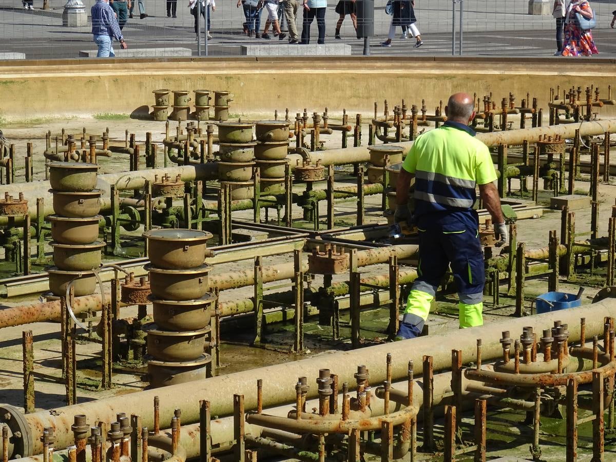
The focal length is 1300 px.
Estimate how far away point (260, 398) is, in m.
7.801
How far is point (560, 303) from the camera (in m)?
11.008
